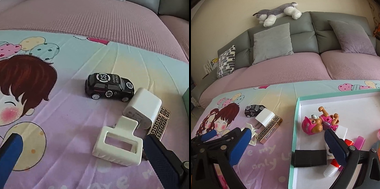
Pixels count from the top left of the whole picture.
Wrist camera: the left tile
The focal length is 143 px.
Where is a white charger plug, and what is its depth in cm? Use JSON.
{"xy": [143, 111], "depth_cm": 16.6}
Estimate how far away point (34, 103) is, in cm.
18.8
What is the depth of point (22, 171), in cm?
13.4
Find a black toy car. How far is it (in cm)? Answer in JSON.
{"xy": [109, 86], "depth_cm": 18.8}
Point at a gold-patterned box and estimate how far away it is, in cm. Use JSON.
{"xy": [160, 123], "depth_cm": 16.8}
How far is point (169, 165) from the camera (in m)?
0.066
